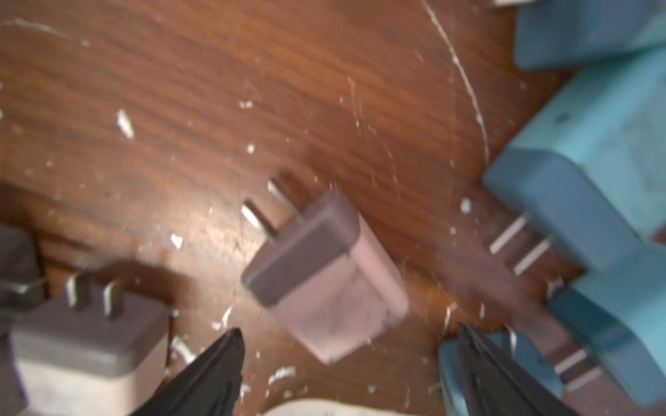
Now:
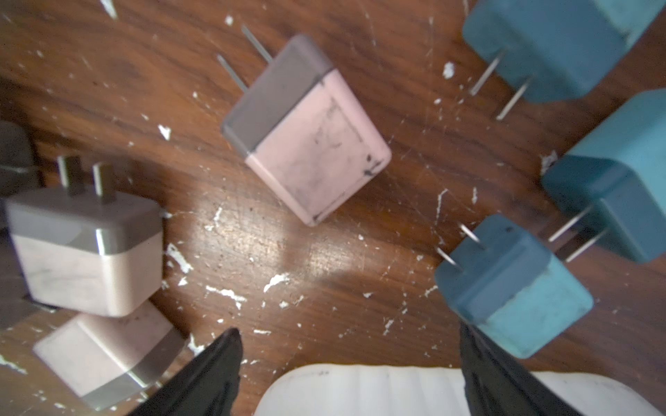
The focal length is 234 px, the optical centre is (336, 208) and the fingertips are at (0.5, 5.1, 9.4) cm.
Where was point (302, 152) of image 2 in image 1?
[323, 307]
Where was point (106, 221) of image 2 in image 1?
[114, 346]
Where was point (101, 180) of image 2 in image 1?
[110, 300]
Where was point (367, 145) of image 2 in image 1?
[387, 302]
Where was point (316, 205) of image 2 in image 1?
[333, 348]
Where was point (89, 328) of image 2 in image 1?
out of view
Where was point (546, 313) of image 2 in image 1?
out of view
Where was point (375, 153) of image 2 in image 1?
[394, 308]
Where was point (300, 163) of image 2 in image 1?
[320, 316]
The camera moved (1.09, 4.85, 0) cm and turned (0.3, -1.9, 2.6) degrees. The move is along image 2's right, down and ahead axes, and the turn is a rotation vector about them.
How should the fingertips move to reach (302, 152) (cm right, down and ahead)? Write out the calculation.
Match in image 1: (323, 307)
Lens distortion: small
Corrected for the turn = (323, 307) rotated by (-0.3, 1.9, -2.6) degrees = (335, 309)
Disparity in y = 309 - 152 = 157 px
Pixels from centre = 309 - 208 = 101 px
Depth = (focal length · move down - pixels from centre · move ahead) / disparity = (234 · 4.85 - 101 · 0) / 157 = (1134.9 - 0) / 157 = 1134.9 / 157 = 7.2 cm
Right of the camera = (x - centre x) · depth / focal length = (302 - 336) · 7.2 / 234 = -1.0 cm
Down from the camera = (y - centre y) · depth / focal length = (152 - 208) · 7.2 / 234 = -1.7 cm
From the fingertips = (right, down, depth) - fingertips = (-1.0, -1.7, 7.2) - (0.5, 5.1, 9.4) = (-1.5, -6.8, -2.2) cm
Between the fingers? no
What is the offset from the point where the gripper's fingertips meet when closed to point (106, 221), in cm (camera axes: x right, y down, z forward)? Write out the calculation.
Match in image 1: (114, 346)
Lens distortion: small
Corrected for the turn = (114, 346) rotated by (-0.3, 1.9, -2.6) degrees = (134, 353)
Disparity in y = 353 - 221 = 132 px
Pixels from centre = 353 - 208 = 145 px
Depth = (focal length · move down - pixels from centre · move ahead) / disparity = (234 · 4.85 - 145 · 0) / 132 = (1134.9 - 0) / 132 = 1134.9 / 132 = 8.6 cm
Right of the camera = (x - centre x) · depth / focal length = (106 - 336) · 8.6 / 234 = -8.5 cm
Down from the camera = (y - centre y) · depth / focal length = (221 - 208) · 8.6 / 234 = 0.5 cm
From the fingertips = (right, down, depth) - fingertips = (-8.5, 0.5, 8.6) - (0.5, 5.1, 9.4) = (-9.0, -4.6, -0.8) cm
Between the fingers? no
